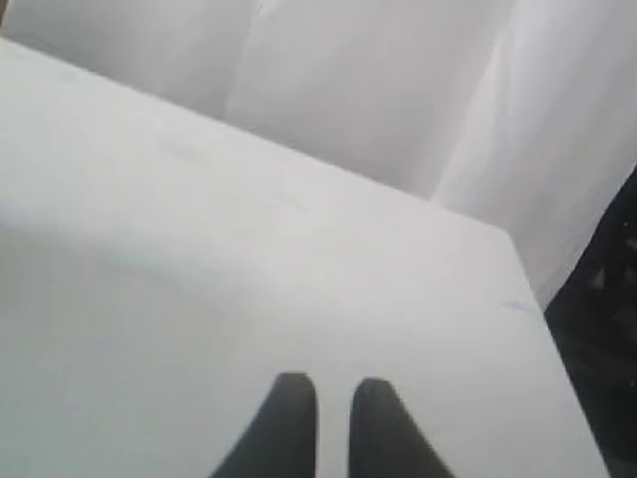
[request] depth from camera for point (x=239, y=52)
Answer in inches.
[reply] 31.4 in
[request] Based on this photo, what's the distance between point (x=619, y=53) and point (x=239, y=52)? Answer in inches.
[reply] 15.1 in
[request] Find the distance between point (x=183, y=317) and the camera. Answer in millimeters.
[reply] 461 mm
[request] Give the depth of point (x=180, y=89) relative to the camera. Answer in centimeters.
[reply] 81.4 cm
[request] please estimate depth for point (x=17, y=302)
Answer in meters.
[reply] 0.417 m
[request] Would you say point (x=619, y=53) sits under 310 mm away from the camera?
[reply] no
